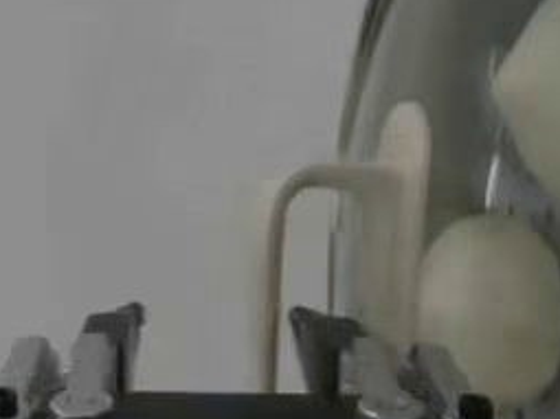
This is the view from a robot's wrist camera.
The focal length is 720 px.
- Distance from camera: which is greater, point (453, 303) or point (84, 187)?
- point (84, 187)
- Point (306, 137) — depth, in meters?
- 0.511 meters
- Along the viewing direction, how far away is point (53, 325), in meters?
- 0.485 meters
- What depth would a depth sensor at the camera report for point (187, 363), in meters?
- 0.510 meters
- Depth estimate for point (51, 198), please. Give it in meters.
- 0.475 meters
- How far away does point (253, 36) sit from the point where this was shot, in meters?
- 0.494 meters
